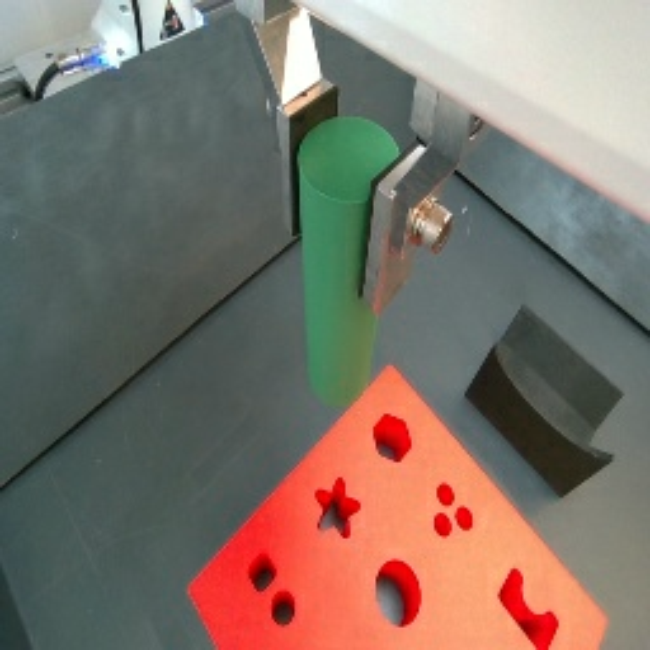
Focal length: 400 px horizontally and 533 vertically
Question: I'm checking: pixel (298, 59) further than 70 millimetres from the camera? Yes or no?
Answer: yes

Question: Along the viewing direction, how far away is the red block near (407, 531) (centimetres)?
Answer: Close to 31.8 centimetres.

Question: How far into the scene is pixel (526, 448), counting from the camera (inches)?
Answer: Its depth is about 15.6 inches.

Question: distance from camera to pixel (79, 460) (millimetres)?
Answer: 372 millimetres or so.

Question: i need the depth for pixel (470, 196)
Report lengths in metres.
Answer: It's roughly 0.582 metres from the lens.

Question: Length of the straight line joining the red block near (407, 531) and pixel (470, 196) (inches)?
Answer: Roughly 16.0 inches in a straight line.

